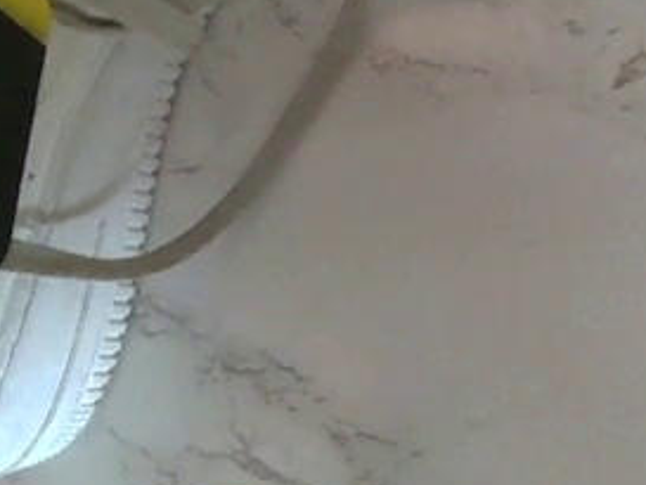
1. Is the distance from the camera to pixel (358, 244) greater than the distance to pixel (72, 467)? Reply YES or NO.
NO
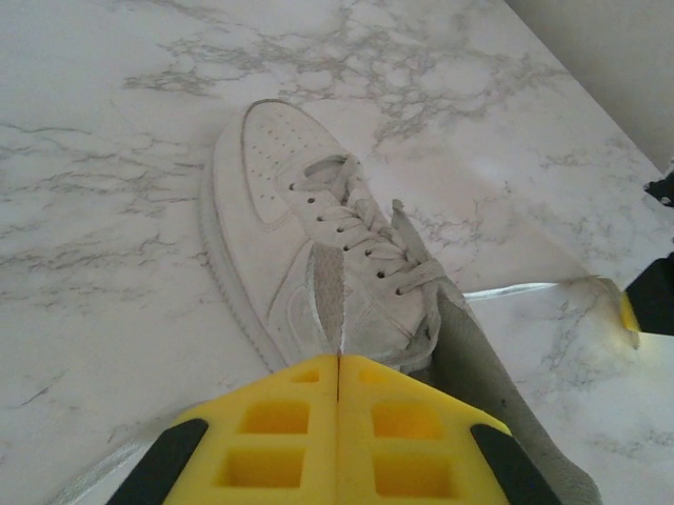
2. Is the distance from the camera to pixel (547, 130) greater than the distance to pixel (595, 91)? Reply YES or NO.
NO
